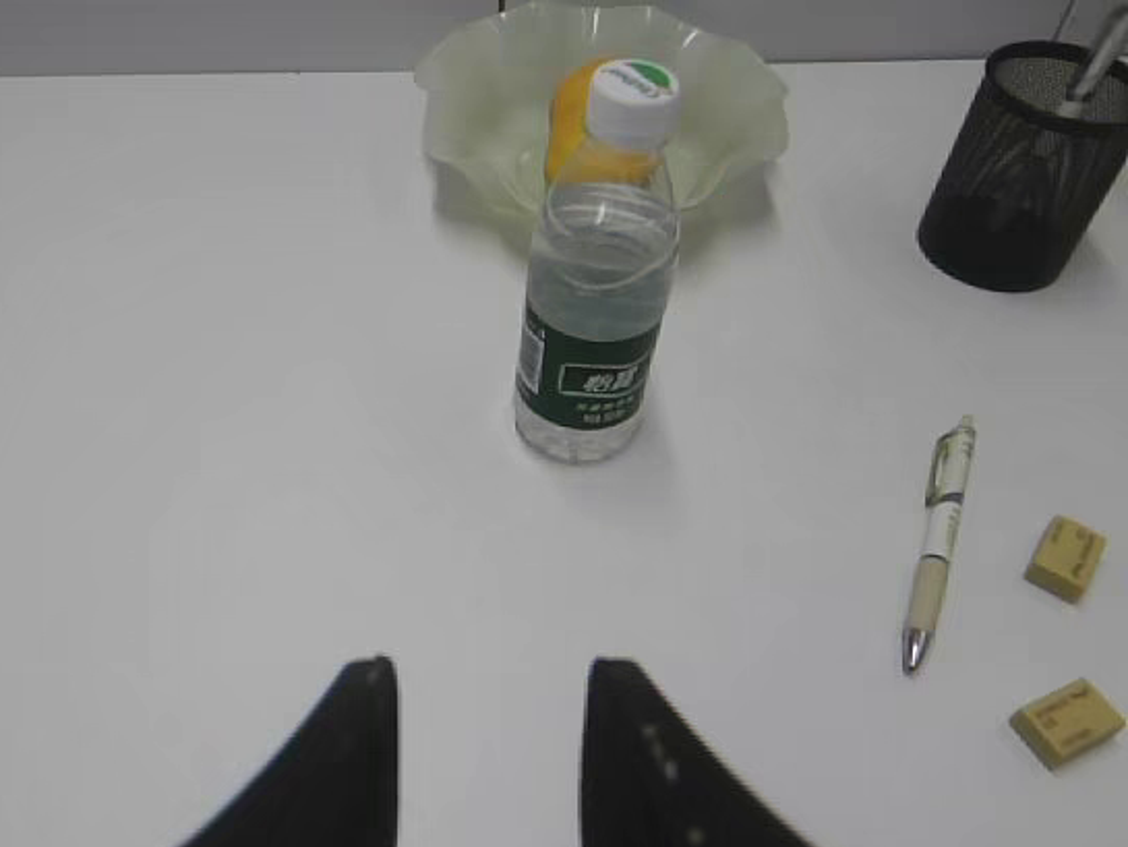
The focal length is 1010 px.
Suppose the bottle at pixel 605,237 is dragged straight away from the yellow eraser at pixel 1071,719. Which way does it move in the camera's view, left or right?
[A] left [B] right
=> A
If a gripper can open just wide enough to grasp the yellow eraser, can it open wide enough to grasp the bottle at pixel 605,237?
[A] no [B] yes
=> A
Is this statement true or false: the yellow eraser is not to the right of the bottle at pixel 605,237?
[A] true [B] false
=> B
Which would be more likely to stick out past the edges of a small coaster if placed on it, the bottle at pixel 605,237 or the yellow eraser?
[A] the bottle [B] the yellow eraser
=> A
